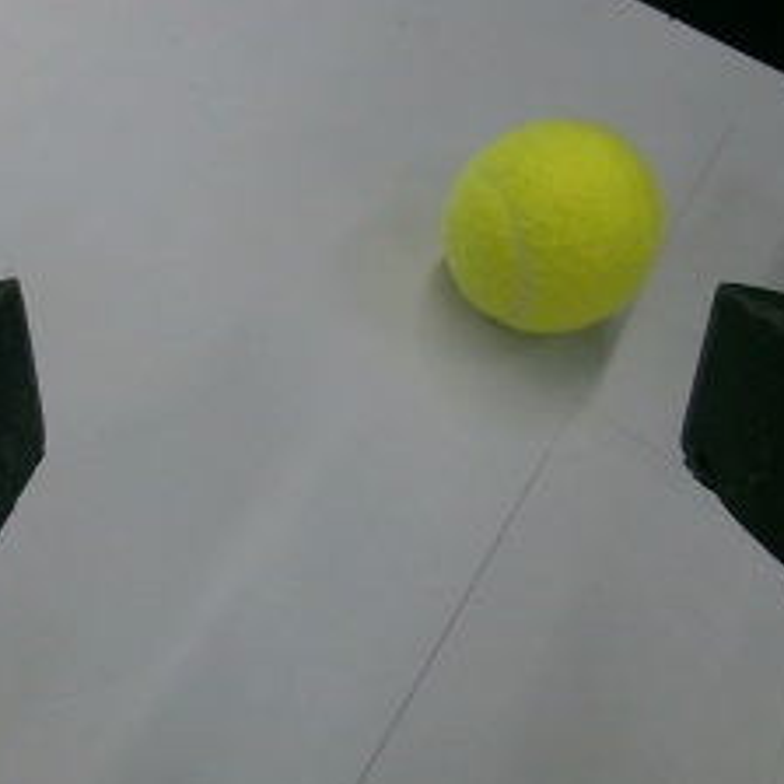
the ball physical width = 6 cm
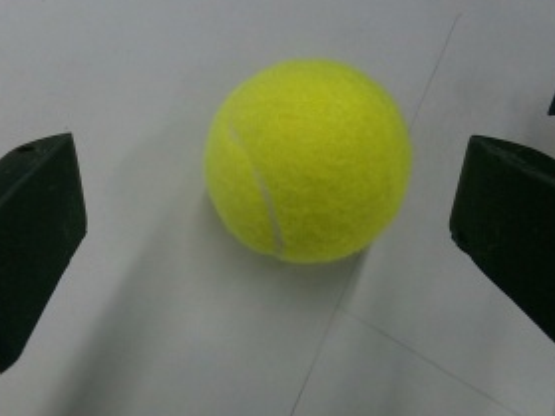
the yellow-green ball physical width = 6 cm
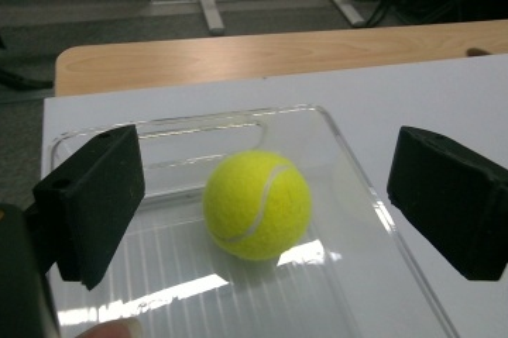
the yellow tennis ball physical width = 6 cm
